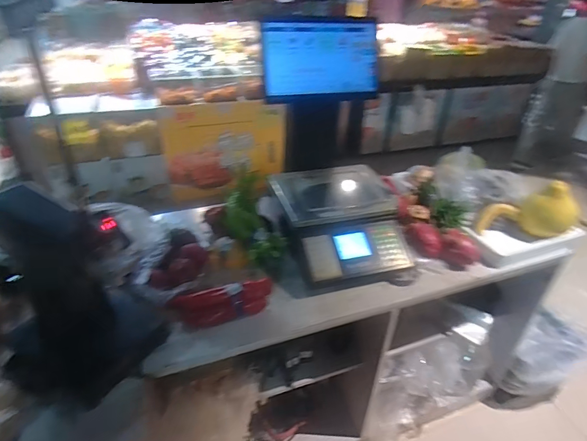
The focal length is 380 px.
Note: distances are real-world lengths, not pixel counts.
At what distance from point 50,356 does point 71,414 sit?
131mm

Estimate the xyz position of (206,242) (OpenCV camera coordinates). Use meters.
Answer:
(-0.266, 0.067, 1.167)

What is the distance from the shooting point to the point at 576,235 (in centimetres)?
116.7

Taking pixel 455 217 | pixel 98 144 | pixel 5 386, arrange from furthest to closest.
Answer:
1. pixel 98 144
2. pixel 455 217
3. pixel 5 386

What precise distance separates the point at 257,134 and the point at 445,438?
208.3 centimetres

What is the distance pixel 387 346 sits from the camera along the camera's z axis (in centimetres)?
112.0

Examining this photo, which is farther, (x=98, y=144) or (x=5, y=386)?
(x=98, y=144)

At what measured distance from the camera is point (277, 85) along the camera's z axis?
1.076 m

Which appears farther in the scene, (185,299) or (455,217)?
(455,217)

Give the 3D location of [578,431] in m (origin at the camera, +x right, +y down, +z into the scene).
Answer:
(1.088, 0.804, 1.458)

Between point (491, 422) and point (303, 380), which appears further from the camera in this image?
point (491, 422)

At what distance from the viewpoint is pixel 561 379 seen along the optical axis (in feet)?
4.944

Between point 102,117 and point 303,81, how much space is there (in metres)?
1.702

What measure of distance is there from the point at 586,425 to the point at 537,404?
0.161m

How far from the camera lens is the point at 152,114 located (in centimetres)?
233.7

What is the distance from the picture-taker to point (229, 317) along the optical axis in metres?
0.905

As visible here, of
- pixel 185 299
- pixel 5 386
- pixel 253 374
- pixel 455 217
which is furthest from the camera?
pixel 455 217

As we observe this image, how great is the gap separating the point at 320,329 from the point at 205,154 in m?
1.944

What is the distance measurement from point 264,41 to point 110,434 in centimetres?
97.4

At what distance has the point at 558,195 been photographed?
1.153 meters

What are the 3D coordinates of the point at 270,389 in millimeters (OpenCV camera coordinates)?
(-69, 518, 1167)

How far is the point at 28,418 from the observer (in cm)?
70.2

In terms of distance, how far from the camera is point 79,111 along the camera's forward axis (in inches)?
87.86
